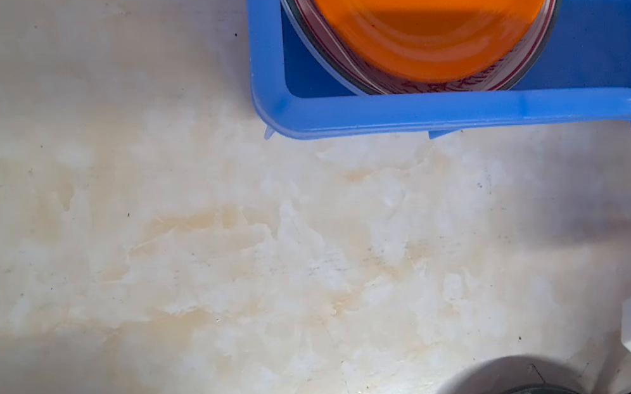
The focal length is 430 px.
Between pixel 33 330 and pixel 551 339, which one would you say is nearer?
pixel 33 330

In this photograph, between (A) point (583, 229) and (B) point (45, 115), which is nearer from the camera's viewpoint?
(B) point (45, 115)

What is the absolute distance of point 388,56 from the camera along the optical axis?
22.8 centimetres

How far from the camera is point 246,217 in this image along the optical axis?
9.74 inches

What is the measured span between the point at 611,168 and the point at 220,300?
278mm

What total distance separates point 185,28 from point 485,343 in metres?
0.258

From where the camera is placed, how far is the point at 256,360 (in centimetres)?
24.7

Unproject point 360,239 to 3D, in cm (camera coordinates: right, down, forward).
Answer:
(2.8, 2.4, 26.0)

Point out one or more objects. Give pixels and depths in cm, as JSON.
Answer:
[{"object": "plastic bin", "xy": [567, 106], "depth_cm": 17.6}]

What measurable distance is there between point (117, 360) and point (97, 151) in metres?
0.107

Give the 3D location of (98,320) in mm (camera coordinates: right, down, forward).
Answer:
(-117, 63, 231)

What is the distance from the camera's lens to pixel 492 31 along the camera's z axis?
0.244m

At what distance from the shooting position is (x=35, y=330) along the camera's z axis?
225 millimetres

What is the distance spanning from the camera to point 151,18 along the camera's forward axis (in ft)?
0.783

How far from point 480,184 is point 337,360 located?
5.47 inches

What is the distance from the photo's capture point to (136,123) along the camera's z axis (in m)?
0.236

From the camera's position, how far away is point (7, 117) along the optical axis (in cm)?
22.4
